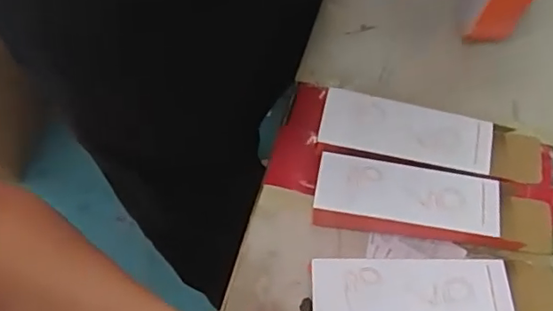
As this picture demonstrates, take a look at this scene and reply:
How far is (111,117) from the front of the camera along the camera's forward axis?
0.631m

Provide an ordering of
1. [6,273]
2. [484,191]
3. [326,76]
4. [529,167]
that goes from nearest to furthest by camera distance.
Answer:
[6,273] → [484,191] → [529,167] → [326,76]

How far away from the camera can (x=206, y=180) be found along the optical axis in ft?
2.266

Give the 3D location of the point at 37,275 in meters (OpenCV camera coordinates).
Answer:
(-0.147, 0.074, 0.341)

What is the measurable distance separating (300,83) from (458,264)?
0.284 meters

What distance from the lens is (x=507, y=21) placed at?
2.151 feet

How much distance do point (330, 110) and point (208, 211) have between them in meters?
0.226

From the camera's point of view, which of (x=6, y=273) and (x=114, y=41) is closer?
(x=6, y=273)

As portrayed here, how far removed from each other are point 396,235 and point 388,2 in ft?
0.999

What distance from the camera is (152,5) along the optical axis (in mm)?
536

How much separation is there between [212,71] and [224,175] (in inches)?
5.38

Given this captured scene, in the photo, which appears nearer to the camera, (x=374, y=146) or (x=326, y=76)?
(x=374, y=146)

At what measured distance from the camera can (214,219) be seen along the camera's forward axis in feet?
2.356

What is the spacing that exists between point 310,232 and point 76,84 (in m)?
0.294

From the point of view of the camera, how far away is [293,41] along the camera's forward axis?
63.7 cm

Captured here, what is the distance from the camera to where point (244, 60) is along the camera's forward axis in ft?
2.044

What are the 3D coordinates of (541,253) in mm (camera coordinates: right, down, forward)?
(266, 98, 561)

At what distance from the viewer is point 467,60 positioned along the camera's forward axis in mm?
682

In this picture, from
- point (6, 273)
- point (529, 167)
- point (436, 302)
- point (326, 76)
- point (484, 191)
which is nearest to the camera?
point (6, 273)

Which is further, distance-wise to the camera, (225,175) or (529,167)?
(225,175)

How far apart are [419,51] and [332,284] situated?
13.09 inches

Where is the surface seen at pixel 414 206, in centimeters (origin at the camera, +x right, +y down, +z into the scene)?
(13.4, 5.0, 54.2)

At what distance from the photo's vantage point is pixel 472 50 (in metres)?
0.684
